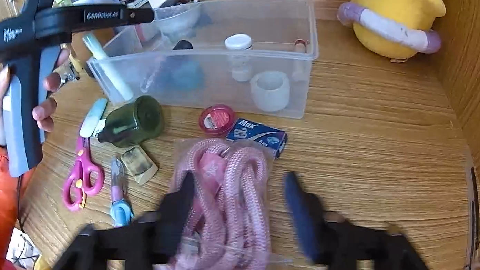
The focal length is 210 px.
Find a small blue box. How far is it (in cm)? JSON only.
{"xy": [268, 137], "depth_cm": 18.5}
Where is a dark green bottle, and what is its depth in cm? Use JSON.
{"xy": [138, 121], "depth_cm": 17.1}
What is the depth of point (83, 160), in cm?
19.4
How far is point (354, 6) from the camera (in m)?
0.211
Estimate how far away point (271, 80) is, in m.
0.175
